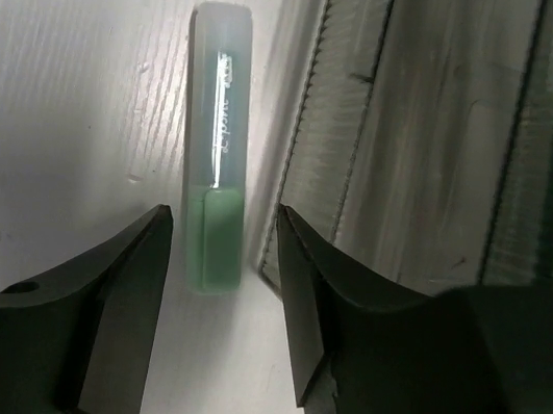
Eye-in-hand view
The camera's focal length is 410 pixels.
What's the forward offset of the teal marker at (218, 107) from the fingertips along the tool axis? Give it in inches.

The gripper's remaining advance to be level with the teal marker at (218, 107) is 1.9 inches.

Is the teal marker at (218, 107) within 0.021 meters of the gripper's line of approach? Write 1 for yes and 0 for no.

1

